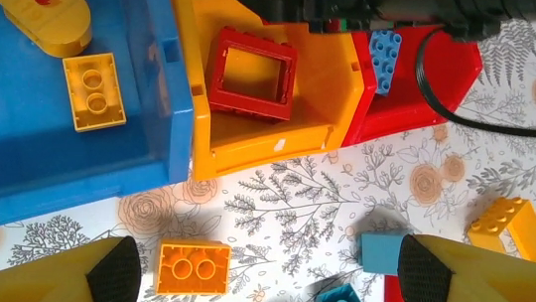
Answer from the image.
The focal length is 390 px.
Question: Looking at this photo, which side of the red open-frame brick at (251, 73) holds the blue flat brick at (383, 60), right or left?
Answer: right

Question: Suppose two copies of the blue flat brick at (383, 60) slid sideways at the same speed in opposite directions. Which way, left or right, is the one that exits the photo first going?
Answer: right

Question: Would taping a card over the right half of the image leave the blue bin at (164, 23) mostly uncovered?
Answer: yes

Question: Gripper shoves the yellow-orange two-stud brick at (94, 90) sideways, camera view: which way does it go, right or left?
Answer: left

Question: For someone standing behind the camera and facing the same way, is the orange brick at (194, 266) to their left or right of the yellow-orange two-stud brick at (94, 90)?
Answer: right

